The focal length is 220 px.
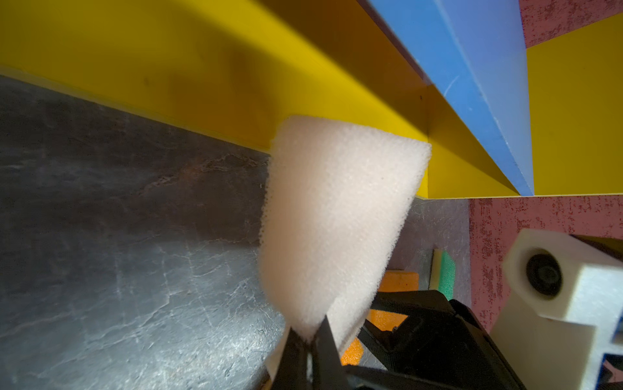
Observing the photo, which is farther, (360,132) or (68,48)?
(68,48)

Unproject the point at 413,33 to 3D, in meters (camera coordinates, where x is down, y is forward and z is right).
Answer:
(-0.041, 0.060, 0.029)

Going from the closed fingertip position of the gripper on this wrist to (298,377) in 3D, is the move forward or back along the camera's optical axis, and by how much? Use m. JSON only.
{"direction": "back", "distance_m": 0.033}

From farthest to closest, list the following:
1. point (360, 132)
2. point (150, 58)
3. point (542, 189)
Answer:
point (542, 189), point (150, 58), point (360, 132)

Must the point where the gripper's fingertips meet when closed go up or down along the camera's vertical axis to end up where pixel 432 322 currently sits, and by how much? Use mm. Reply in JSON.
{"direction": "down", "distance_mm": 31}

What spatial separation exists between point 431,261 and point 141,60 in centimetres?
48.5

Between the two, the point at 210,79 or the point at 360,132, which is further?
the point at 210,79

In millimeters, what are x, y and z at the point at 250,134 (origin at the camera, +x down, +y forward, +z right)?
(-42, 165, -44)

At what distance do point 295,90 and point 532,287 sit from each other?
199 millimetres

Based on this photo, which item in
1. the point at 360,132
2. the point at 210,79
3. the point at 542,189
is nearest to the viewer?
the point at 360,132

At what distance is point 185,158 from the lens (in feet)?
0.475

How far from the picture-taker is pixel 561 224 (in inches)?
21.05

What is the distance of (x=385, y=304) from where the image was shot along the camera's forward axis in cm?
14.4

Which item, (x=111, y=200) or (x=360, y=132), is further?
(x=111, y=200)

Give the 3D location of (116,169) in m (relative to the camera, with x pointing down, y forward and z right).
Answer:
(-0.012, 0.121, -0.107)

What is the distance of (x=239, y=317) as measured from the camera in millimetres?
165

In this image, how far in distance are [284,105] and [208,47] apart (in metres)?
0.064

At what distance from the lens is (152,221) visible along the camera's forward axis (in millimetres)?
131

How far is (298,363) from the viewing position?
65 millimetres

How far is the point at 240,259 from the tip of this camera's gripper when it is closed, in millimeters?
90

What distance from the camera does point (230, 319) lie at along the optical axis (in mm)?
160

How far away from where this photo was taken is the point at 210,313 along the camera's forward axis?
15.1cm

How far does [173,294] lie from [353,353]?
18.9 cm

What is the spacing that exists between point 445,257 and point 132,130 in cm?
48.8

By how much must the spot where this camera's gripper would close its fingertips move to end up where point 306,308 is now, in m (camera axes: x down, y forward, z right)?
(-0.012, -0.014, 0.000)

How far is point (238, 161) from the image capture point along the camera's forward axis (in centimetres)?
16.9

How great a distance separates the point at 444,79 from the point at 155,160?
6.05 inches
